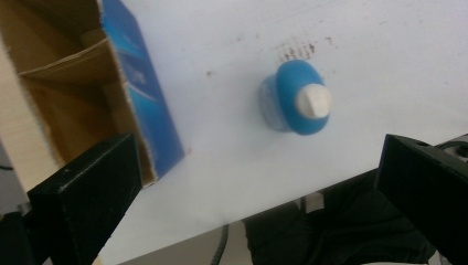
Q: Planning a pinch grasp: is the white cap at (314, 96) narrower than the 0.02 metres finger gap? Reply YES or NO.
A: NO
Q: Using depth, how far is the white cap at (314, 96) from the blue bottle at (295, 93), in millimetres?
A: 23 millimetres
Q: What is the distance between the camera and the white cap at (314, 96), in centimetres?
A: 21.7 centimetres
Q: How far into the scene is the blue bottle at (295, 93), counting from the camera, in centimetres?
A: 23.5 centimetres
